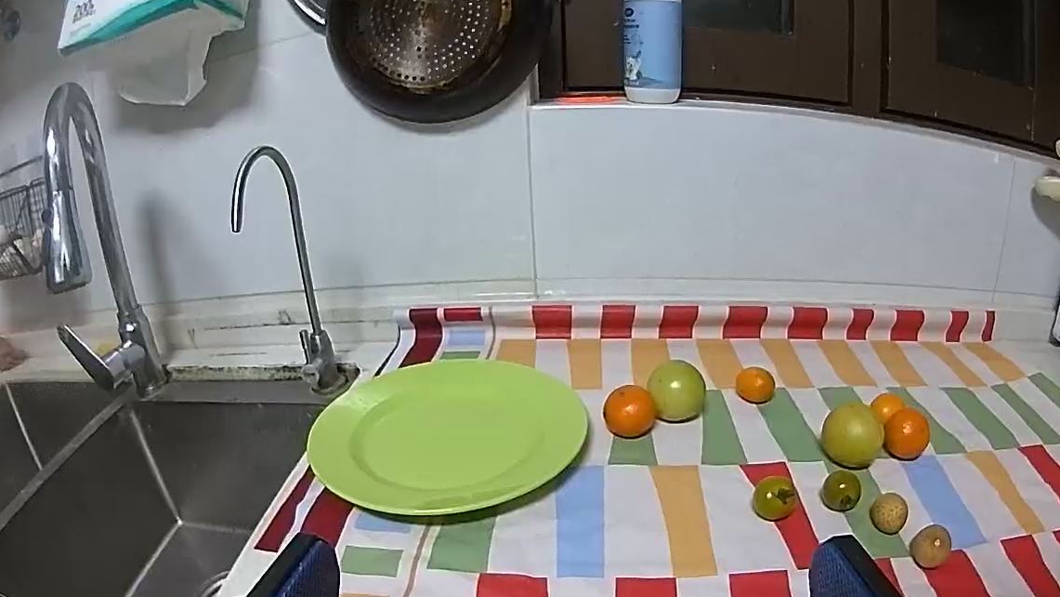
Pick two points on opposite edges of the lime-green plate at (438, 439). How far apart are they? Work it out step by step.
Actual size: about 21.9 cm
Edge pixels: (309, 458), (587, 415)
Size in pixels = sqrt((587 - 309)^2 + (458 - 415)^2) = 281 px
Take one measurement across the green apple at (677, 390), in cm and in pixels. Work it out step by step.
Actual size: about 5.1 cm
Edge pixels: (665, 362), (691, 419)
Size in pixels = sqrt((691 - 665)^2 + (419 - 362)^2) = 63 px
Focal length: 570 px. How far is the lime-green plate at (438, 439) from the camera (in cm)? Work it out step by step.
Distance = focal length * actual size / size in pixels = 570 * 21.9 / 281 = 44.4 cm
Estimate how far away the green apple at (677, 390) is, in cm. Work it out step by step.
Distance = focal length * actual size / size in pixels = 570 * 5.1 / 63 = 46.1 cm
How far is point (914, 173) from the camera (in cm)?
53.5
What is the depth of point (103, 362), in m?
0.494
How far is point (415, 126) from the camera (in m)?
0.535
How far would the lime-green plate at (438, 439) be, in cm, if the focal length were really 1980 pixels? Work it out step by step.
Distance = focal length * actual size / size in pixels = 1980 * 21.9 / 281 = 154.3 cm
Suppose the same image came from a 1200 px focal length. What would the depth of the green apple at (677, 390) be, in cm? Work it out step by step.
Distance = focal length * actual size / size in pixels = 1200 * 5.1 / 63 = 97.1 cm
